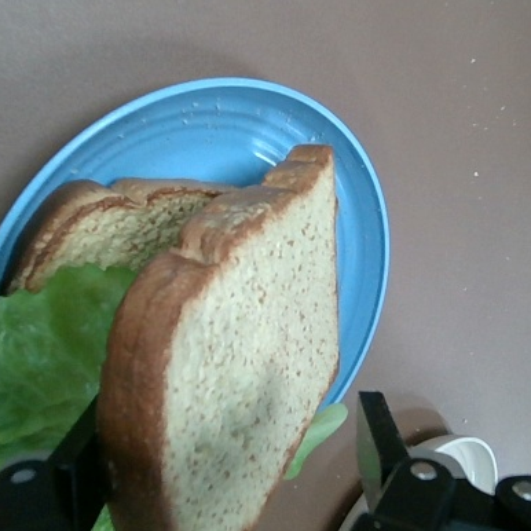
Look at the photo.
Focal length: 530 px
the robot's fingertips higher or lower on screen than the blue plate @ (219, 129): Lower.
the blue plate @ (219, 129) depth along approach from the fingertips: 63 mm.
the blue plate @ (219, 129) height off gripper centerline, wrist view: 91 mm up.
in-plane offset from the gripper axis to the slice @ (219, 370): 4 mm to the left, 23 mm up.
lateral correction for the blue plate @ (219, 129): 12 mm to the left.
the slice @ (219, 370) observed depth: 139 mm.
